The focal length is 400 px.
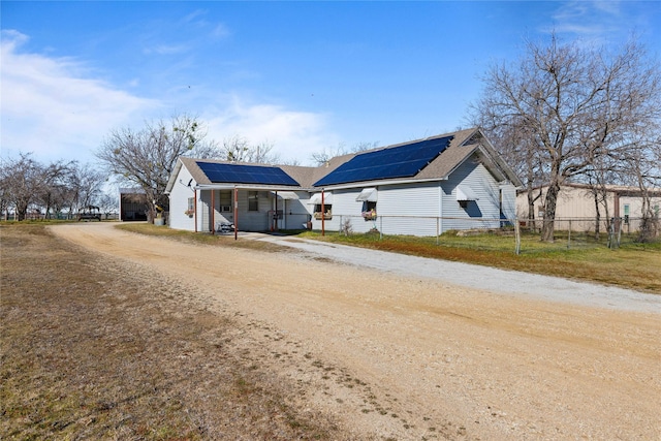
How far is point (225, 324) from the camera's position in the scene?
584 cm

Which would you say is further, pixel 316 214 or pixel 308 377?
pixel 316 214

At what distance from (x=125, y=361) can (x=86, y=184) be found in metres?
71.2

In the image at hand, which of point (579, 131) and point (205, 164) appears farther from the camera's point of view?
point (205, 164)

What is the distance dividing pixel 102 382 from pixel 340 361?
2381mm

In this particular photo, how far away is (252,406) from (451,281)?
23.3 ft

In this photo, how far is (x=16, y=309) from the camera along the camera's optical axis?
6.53m

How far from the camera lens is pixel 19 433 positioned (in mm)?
3049

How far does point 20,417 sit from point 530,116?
22.0 meters

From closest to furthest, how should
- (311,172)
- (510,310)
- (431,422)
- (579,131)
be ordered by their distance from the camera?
(431,422) → (510,310) → (579,131) → (311,172)

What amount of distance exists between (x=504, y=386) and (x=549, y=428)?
2.38 feet

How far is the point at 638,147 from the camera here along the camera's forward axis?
17.4m

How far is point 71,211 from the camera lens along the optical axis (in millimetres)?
60625

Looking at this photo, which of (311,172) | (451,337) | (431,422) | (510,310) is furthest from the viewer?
(311,172)

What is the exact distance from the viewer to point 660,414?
3420 millimetres

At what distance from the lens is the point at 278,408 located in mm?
3428

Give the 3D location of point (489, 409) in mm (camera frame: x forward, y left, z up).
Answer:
(3473, -1362, -1624)

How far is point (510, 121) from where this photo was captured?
2134 centimetres

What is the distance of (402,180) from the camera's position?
21516 millimetres

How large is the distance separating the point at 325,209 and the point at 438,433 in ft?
80.3

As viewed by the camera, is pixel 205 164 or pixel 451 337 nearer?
pixel 451 337

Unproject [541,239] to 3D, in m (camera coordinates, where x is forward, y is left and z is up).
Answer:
(19.84, -10.37, -0.91)

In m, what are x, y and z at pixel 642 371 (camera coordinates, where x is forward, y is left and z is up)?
(4.31, -3.33, -1.61)
